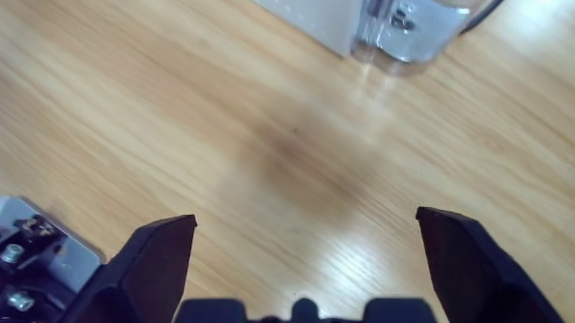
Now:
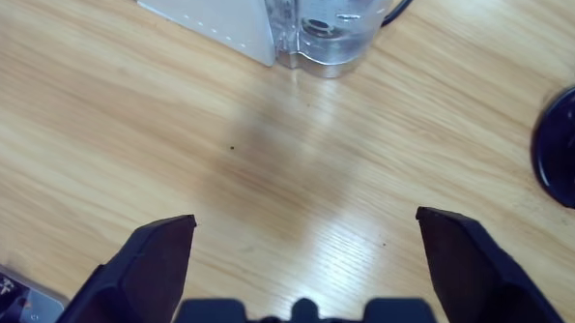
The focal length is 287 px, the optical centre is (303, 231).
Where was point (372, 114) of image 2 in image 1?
[435, 116]
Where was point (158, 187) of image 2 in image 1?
[216, 156]
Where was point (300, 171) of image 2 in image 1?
[356, 161]
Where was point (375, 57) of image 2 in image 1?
[444, 63]
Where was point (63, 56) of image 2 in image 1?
[148, 20]
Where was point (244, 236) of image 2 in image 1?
[291, 217]
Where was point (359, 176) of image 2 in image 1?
[415, 174]
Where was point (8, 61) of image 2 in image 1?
[92, 16]
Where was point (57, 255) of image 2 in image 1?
[103, 209]
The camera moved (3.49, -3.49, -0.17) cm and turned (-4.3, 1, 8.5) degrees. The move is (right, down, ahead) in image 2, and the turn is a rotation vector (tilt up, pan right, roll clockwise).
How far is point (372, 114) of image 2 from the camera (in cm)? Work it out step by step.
In image 1: (435, 116)
Lens distortion: small
With the camera's turn undone = (435, 116) rotated by (4.3, -1, -8.5) degrees = (413, 73)
Parallax in x = 413 − 372 = 41 px
Pixels from centre = 413 − 303 = 110 px
Depth = (focal length × move right − pixels from centre × move ahead) ÷ parallax = (287 × 3.49 − 110 × (-0.17)) ÷ 41 = (1001.63 − (-18.7)) ÷ 41 = 1020.33 ÷ 41 = 24.9 cm
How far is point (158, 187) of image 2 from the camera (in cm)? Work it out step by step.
In image 1: (216, 156)
Lens distortion: small
With the camera's turn undone = (216, 156) rotated by (4.3, -1, -8.5) degrees = (197, 147)
Parallax in y = 147 − 187 = -40 px
Pixels from centre = 147 − 231 = -84 px
Depth = (focal length × move down − pixels from centre × move ahead) ÷ parallax = (287 × (-3.49) − (-84) × (-0.17)) ÷ (-40) = (-1001.63 − 14.28) ÷ (-40) = -1015.91 ÷ (-40) = 25.4 cm
